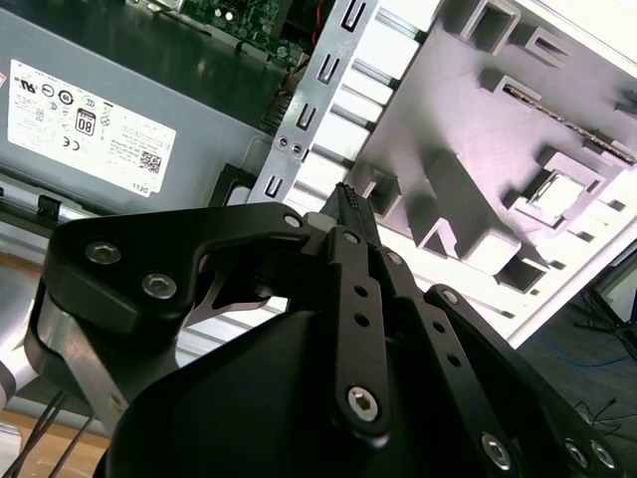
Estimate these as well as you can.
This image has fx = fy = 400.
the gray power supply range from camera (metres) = 0.187
